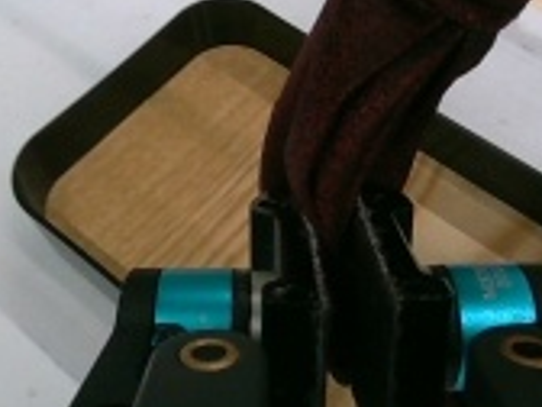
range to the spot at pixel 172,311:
0.086 m
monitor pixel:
not in frame
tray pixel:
166,176
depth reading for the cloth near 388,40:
0.089 m
